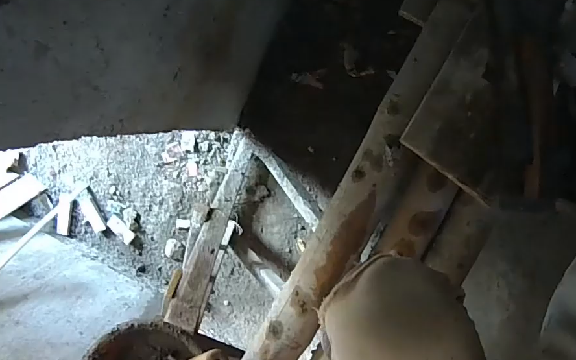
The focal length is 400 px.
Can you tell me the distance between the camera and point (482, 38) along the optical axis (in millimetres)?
514

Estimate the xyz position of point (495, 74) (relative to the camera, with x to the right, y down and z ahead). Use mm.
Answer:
(296, -159, 510)

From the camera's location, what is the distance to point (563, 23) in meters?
0.509

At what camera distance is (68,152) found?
7.162 ft

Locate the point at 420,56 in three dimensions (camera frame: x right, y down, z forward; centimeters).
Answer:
(20.4, -19.6, 58.1)

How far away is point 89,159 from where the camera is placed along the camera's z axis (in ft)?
7.155

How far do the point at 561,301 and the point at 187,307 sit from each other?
26.86 inches

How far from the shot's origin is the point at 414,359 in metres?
0.241

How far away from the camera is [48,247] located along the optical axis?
191.6cm

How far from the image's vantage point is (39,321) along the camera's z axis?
1346 mm

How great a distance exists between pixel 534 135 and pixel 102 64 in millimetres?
579

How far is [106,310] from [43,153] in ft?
3.917

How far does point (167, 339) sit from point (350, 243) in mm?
334

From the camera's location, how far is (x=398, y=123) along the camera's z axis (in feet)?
1.919

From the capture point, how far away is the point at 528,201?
50.0 cm

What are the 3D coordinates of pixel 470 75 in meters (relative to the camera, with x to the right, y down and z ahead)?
(0.259, -0.154, 0.517)
